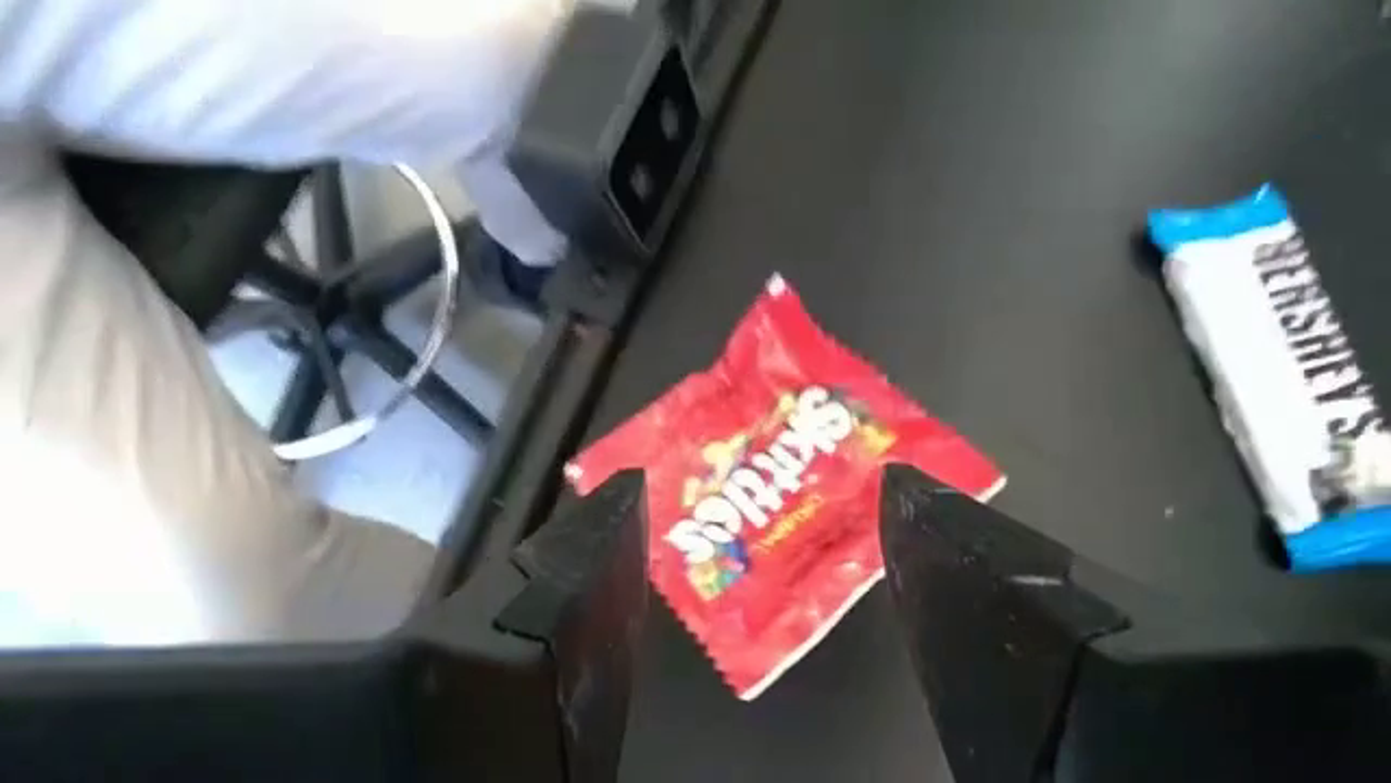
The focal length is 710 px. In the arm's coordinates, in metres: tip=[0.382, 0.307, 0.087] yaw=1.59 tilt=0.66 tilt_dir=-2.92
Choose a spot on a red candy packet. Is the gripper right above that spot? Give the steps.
Red candy packet: at (787, 490)
Spot straight below the gripper: (780, 541)
Error right in the picture ≈ 0.002 m
Error up in the picture ≈ 0.012 m
Picture right, in the arm's axes = (cos(yaw), sin(yaw)) = (cos(1.59), sin(1.59)) = (-0.019, 1.000)
Picture up, in the arm's axes = (-sin(yaw), cos(yaw)) = (-1.000, -0.019)
Move = error right * picture right + error up * picture up = 0.002 * (-0.019, 1.000) + 0.012 * (-1.000, -0.019) = (-0.012, 0.002) m
New position = tip + move = (0.382, 0.307) + (-0.012, 0.002) = (0.370, 0.309) m
Distance to move = sqrt((-0.012)^2 + 0.002^2) = 0.012 m
Lined up (within 0.02 m)? 0.012 < 0.02, so yes
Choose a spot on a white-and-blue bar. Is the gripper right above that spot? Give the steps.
White-and-blue bar: at (1287, 377)
Spot straight below the gripper: (780, 541)
Error right in the picture ≈ 0.124 m
Error up in the picture ≈ 0.039 m
Picture right, in the arm's axes = (cos(yaw), sin(yaw)) = (cos(1.59), sin(1.59)) = (-0.019, 1.000)
Picture up, in the arm's axes = (-sin(yaw), cos(yaw)) = (-1.000, -0.019)
Move = error right * picture right + error up * picture up = 0.124 * (-0.019, 1.000) + 0.039 * (-1.000, -0.019) = (-0.041, 0.123) m
New position = tip + move = (0.382, 0.307) + (-0.041, 0.123) = (0.341, 0.430) m
Distance to move = sqrt((-0.041)^2 + 0.123^2) = 0.130 m
Lined up (within 0.02 m)? 0.130 >= 0.02, so no
